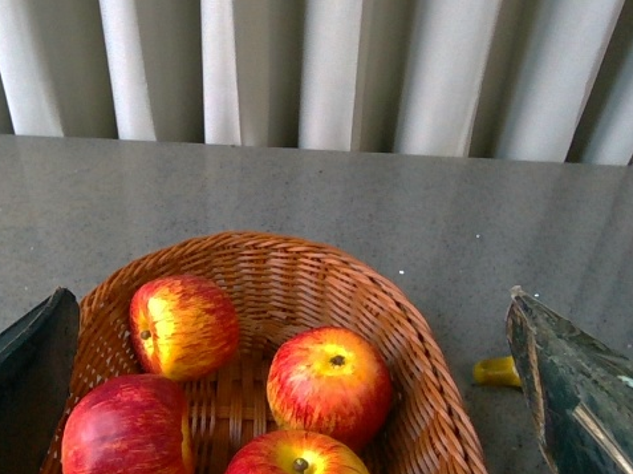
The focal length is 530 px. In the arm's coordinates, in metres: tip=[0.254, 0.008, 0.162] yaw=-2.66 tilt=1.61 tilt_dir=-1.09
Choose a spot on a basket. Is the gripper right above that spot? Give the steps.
Basket: at (288, 286)
Where the gripper would land: below the picture
Offset right in the picture ≈ 0.033 m
Offset up in the picture ≈ 0.241 m
Picture right, in the arm's axes = (cos(yaw), sin(yaw)) = (cos(-2.66), sin(-2.66)) = (-0.886, -0.463)
Picture up, in the arm's axes = (-sin(yaw), cos(yaw)) = (0.463, -0.886)
Move = offset right × picture right + offset up × picture up = 0.033 × (-0.886, -0.463) + 0.241 × (0.463, -0.886) = (0.082, -0.229) m
New position = tip + move = (0.254, 0.008) + (0.082, -0.229) = (0.336, -0.221) m
Length of the move = √(0.082² + (-0.229)²) = 0.243 m
Lined up (within 0.02 m)? 0.243 ≥ 0.02, so no
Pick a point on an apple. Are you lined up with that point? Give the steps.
Apple: at (126, 454)
Where the gripper would land: below the picture
Offset right in the picture ≈ -0.055 m
Offset up in the picture ≈ 0.075 m
Picture right, in the arm's axes = (cos(yaw), sin(yaw)) = (cos(-2.66), sin(-2.66)) = (-0.886, -0.463)
Picture up, in the arm's axes = (-sin(yaw), cos(yaw)) = (0.463, -0.886)
Move = offset right × picture right + offset up × picture up = -0.055 × (-0.886, -0.463) + 0.075 × (0.463, -0.886) = (0.083, -0.041) m
New position = tip + move = (0.254, 0.008) + (0.083, -0.041) = (0.337, -0.033) m
Length of the move = √(0.083² + (-0.041)²) = 0.093 m
Lined up (within 0.02 m)? 0.093 ≥ 0.02, so no
